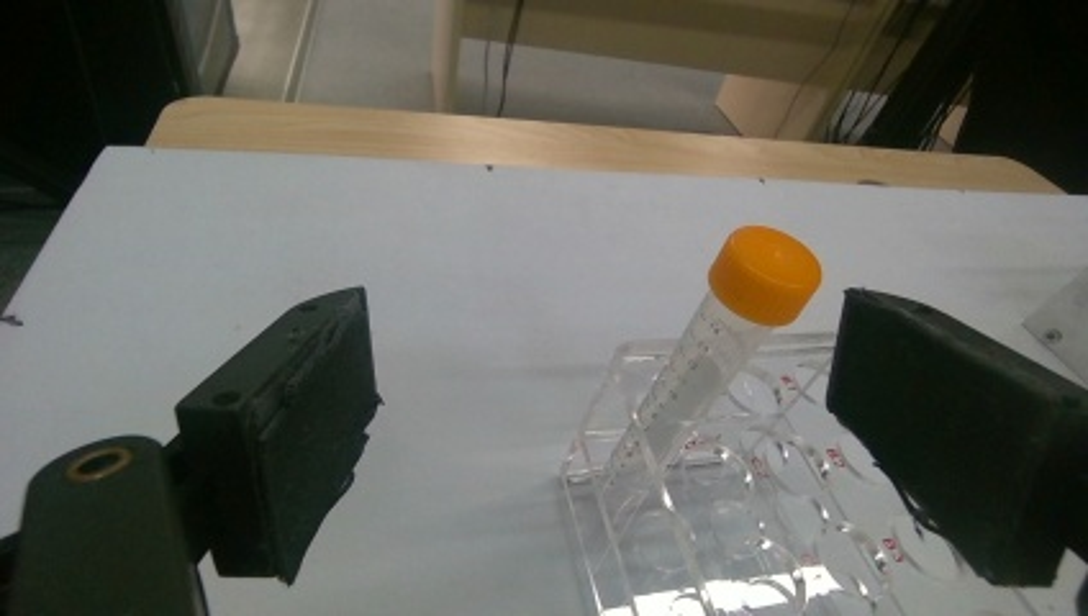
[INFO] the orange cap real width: 2.0 cm
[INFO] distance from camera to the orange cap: 11.1 cm
